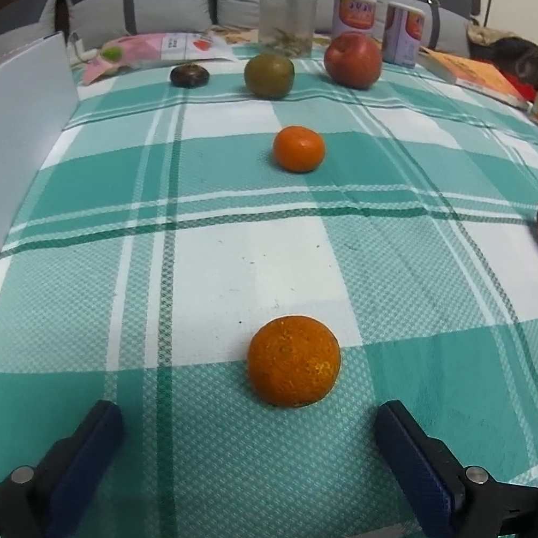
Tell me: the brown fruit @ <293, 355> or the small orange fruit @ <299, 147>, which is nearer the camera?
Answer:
brown fruit
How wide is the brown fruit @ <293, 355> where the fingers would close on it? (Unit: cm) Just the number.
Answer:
3.0
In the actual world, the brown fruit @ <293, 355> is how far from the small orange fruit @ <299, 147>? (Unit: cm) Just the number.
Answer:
13.5
